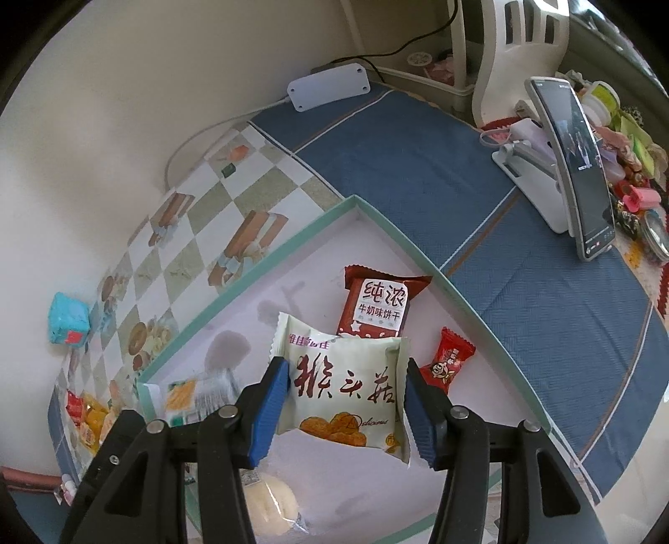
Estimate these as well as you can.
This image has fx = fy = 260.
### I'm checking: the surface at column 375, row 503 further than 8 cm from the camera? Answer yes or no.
Yes.

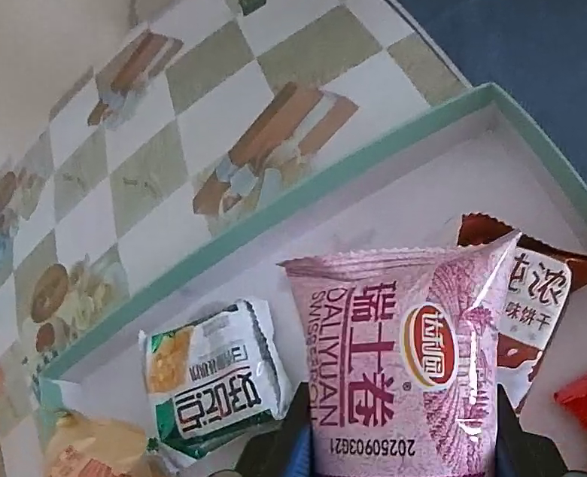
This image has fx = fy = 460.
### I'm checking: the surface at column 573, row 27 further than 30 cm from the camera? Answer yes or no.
No.

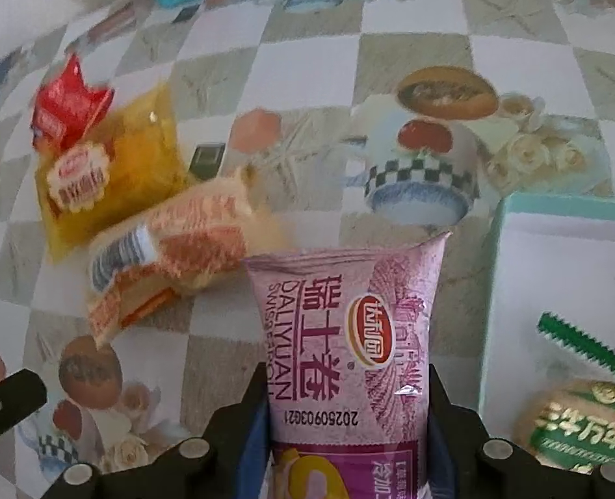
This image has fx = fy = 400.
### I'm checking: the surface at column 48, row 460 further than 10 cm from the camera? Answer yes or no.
Yes.

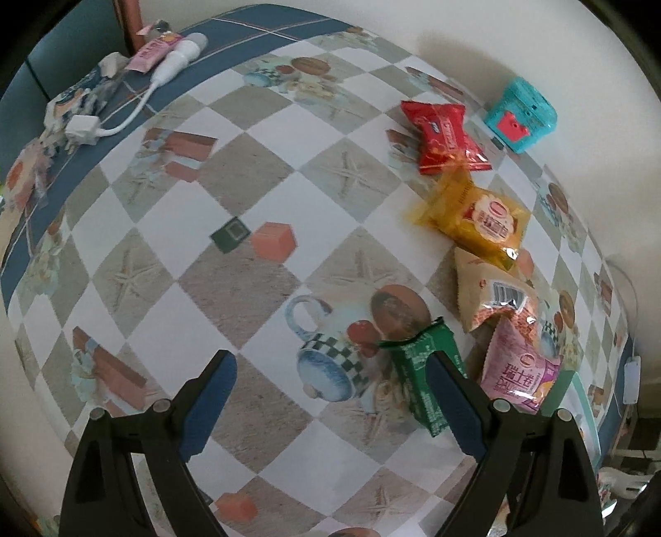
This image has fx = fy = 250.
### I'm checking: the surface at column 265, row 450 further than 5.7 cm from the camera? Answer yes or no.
Yes.

